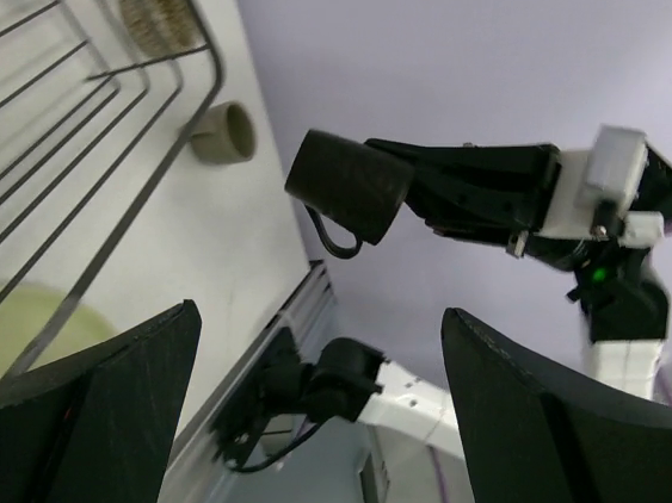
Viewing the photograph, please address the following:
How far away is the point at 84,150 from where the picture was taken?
0.38m

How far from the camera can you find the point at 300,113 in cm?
72.2

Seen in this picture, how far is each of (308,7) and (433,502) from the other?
102.0 centimetres

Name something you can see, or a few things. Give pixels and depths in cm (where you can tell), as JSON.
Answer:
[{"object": "olive mug", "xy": [222, 135], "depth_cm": 48.4}, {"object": "brown mug", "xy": [346, 185], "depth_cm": 31.8}, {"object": "black wire dish rack", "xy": [88, 113]}]

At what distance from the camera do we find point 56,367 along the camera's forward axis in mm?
91

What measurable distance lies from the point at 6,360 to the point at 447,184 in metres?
0.31

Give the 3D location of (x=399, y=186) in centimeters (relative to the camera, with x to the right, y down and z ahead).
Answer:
(4.2, -4.3, 31.1)

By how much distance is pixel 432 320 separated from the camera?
2.683 ft

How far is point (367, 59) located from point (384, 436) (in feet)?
2.45

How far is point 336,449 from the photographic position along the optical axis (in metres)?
0.79

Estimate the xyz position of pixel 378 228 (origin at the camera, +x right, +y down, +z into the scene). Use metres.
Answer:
(0.029, -0.016, 0.319)

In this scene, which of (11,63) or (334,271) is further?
(334,271)

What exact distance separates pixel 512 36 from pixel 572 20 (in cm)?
7.1

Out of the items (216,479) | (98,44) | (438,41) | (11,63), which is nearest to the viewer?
(11,63)

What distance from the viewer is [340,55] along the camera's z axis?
0.67 m

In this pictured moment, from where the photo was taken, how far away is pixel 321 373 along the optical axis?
1.665ft

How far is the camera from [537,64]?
0.61 metres

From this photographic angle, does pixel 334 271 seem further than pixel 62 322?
Yes
